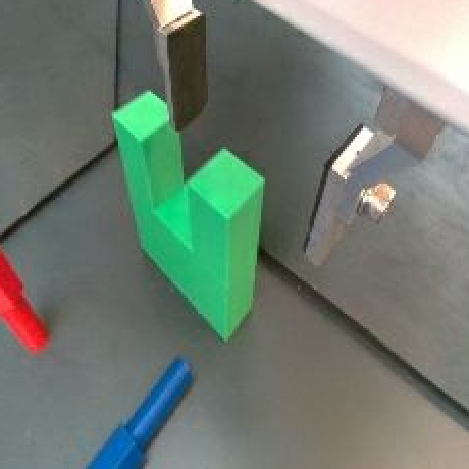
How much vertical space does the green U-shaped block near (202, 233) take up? It stands 3.9 inches high.
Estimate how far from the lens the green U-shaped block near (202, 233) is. I'd say 7.3 inches.
